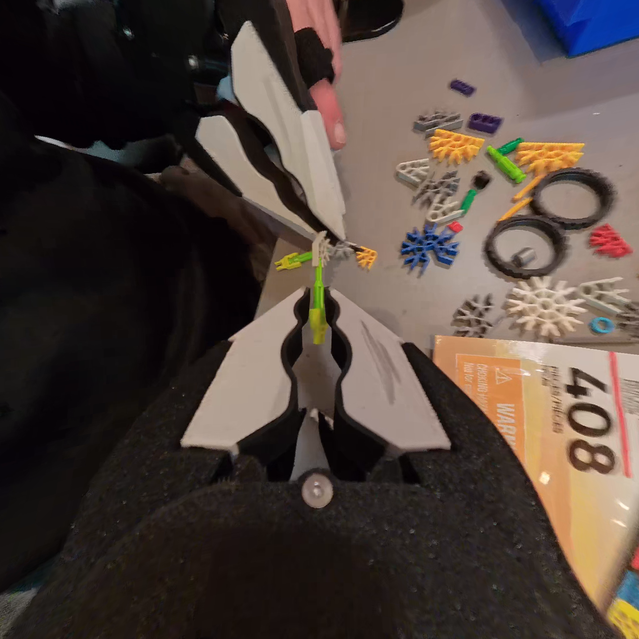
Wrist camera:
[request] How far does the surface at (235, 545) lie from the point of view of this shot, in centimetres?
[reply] About 4.4cm
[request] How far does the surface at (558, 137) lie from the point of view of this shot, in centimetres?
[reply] About 19.4cm
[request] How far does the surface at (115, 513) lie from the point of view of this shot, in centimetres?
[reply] About 5.1cm
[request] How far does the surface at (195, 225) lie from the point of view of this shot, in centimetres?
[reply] About 26.6cm
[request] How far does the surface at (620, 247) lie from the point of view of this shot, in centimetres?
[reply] About 16.1cm
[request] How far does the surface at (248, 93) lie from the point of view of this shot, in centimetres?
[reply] About 12.9cm
